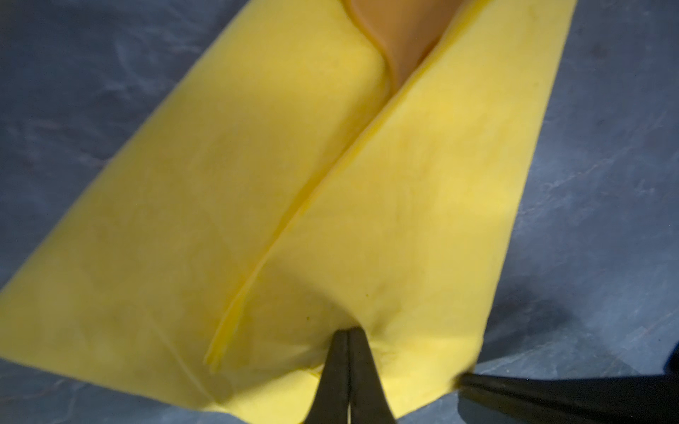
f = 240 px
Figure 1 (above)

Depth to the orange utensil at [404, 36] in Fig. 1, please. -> 6.3 cm
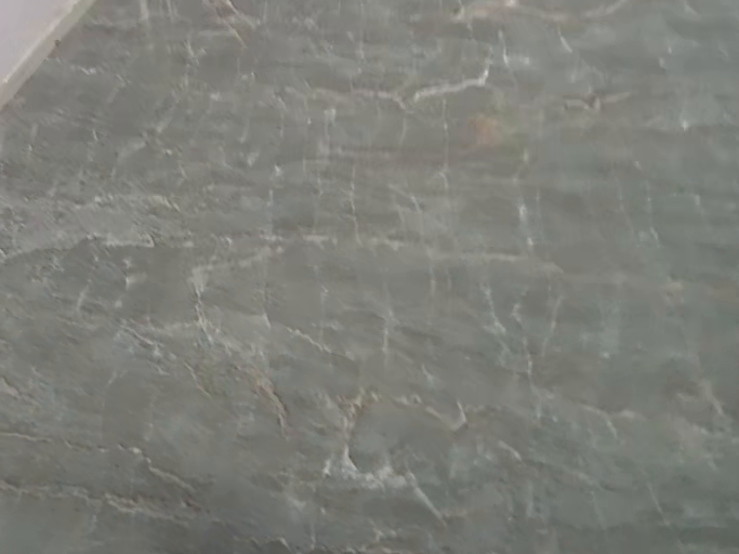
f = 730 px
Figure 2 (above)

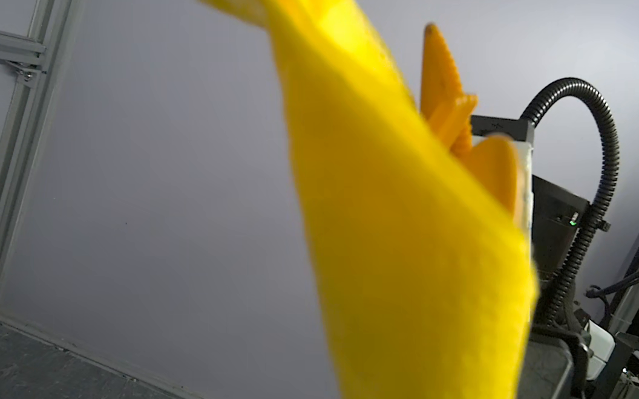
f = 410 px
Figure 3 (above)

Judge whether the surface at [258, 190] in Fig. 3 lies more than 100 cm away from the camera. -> No
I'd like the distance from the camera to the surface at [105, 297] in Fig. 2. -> 26.1 cm
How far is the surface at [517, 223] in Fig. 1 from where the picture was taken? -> 10.7 cm
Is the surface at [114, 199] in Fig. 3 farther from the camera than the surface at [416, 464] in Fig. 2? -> Yes
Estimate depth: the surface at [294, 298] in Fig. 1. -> 7.9 cm
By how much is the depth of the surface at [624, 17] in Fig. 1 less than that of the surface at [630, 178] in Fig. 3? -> 51.4 cm
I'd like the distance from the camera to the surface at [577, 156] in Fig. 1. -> 10.6 cm
